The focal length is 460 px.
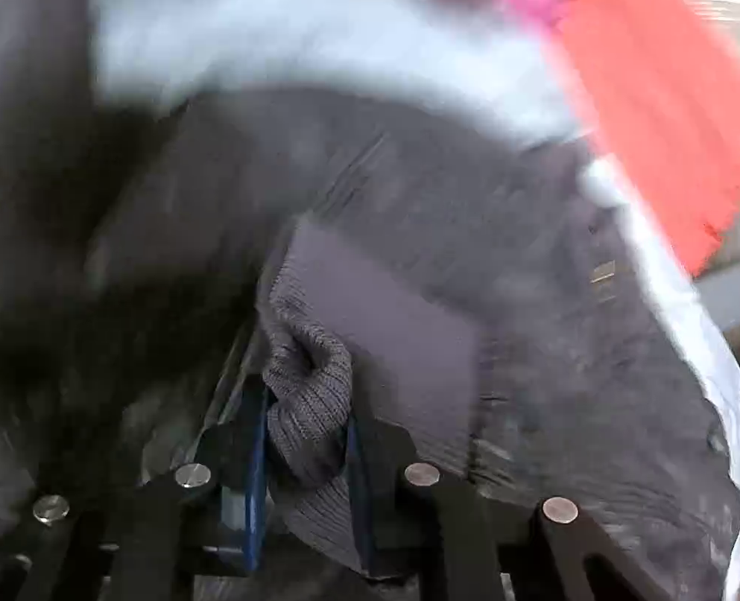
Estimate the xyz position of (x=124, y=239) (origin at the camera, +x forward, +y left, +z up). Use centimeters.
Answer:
(14.5, 8.7, 2.1)

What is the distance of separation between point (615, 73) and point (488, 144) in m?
0.374

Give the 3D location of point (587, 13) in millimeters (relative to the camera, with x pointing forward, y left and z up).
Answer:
(479, -313, 373)

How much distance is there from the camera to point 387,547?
66 millimetres

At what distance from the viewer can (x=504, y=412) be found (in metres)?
0.217

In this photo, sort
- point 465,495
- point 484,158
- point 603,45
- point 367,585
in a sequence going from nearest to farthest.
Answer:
point 465,495, point 367,585, point 484,158, point 603,45

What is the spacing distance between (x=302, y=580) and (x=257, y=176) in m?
0.165

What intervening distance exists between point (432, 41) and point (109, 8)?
0.234m

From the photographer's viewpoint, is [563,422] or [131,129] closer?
[131,129]

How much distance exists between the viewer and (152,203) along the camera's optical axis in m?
0.159

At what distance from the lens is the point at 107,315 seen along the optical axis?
0.429 ft

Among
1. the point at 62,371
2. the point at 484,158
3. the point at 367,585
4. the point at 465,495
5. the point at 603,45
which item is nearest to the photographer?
the point at 465,495

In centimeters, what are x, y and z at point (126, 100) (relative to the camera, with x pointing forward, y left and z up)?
(17.5, 11.1, 9.3)

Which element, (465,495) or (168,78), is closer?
(465,495)

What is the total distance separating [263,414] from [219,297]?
7.4cm

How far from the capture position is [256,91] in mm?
209

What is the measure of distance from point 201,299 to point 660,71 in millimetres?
673

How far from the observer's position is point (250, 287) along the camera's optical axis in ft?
0.557

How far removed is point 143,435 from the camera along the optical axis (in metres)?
0.129

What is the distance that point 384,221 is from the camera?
0.216 m

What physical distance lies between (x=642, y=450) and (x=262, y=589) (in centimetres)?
27.6

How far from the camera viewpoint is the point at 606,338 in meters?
0.299

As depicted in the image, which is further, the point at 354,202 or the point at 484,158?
the point at 484,158
